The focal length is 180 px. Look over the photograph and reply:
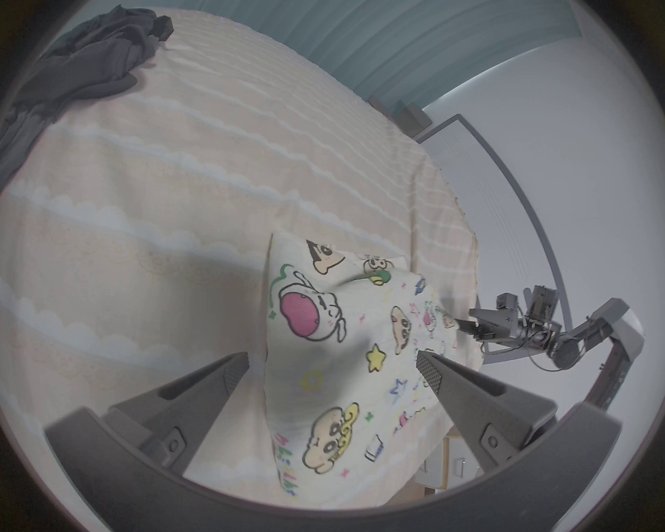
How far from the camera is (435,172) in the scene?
63.1 cm

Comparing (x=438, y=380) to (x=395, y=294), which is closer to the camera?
(x=438, y=380)

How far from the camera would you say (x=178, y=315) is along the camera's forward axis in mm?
89

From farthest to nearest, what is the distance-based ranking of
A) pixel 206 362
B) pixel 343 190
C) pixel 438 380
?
pixel 343 190, pixel 206 362, pixel 438 380

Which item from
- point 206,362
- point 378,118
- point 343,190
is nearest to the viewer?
point 206,362

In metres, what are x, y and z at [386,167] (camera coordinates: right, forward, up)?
(0.155, 0.462, 0.280)

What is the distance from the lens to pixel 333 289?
0.443 ft

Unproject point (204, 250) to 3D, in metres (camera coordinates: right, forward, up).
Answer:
(-0.091, 0.112, 0.011)

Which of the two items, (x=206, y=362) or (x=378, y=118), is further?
(x=378, y=118)

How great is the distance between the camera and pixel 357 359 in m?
0.12

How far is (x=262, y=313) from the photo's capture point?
126 millimetres

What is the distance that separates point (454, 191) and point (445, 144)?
372 mm

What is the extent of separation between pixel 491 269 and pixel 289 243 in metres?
0.99

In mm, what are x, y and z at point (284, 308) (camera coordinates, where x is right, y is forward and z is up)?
(-28, 103, -25)

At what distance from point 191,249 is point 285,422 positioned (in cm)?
12.6

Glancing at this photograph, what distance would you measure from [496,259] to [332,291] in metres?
0.97

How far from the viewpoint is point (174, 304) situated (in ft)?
0.29

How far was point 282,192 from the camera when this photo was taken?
0.589 ft

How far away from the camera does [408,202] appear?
1.481ft

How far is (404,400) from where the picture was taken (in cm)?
14.6

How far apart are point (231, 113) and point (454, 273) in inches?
24.67

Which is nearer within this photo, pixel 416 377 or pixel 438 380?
pixel 438 380

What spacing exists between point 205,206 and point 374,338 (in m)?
0.17
